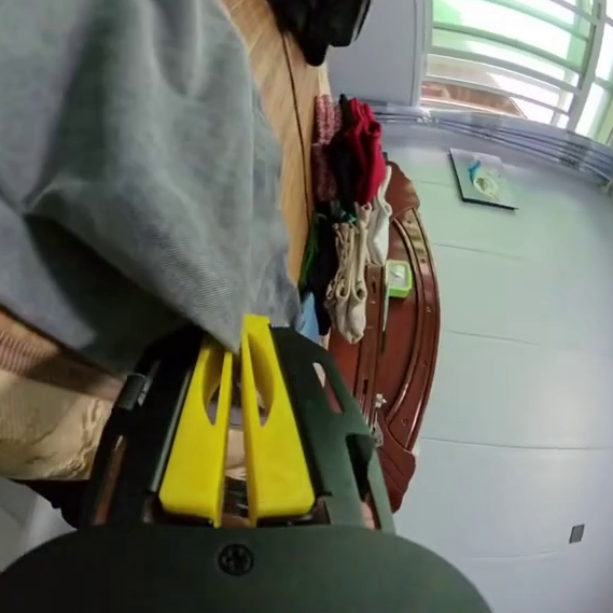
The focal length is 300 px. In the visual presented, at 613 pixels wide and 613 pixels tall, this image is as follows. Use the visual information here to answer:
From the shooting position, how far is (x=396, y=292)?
6.769ft

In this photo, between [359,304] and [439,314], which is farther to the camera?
[439,314]

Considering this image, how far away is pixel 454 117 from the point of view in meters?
2.694

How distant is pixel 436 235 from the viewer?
2485mm

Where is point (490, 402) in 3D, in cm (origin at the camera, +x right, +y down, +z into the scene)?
(129.0, 61.9, 186.8)

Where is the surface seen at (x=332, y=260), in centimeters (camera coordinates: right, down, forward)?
(11.6, -20.1, 133.5)

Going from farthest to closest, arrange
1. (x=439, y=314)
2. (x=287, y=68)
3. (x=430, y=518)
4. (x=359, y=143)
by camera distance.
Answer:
(x=439, y=314), (x=430, y=518), (x=359, y=143), (x=287, y=68)

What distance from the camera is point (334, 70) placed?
237.0 centimetres

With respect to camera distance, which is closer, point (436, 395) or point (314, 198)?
point (314, 198)

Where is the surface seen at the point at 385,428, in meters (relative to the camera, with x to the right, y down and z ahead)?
(0.481, 0.693, 1.690)

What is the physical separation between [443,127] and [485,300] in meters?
1.898

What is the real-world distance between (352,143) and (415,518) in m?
1.996

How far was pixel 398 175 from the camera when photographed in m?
2.646

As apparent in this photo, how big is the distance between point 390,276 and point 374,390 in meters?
0.820

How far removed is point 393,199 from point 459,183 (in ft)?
2.652

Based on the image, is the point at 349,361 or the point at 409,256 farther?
the point at 409,256

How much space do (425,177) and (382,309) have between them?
5.590ft

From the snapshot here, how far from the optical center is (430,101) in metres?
2.770

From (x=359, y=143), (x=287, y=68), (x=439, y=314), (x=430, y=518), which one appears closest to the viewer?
(x=287, y=68)

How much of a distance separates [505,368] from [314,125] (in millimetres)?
1984

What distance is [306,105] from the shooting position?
1.048m

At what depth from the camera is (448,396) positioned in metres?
1.904

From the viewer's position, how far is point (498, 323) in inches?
83.18
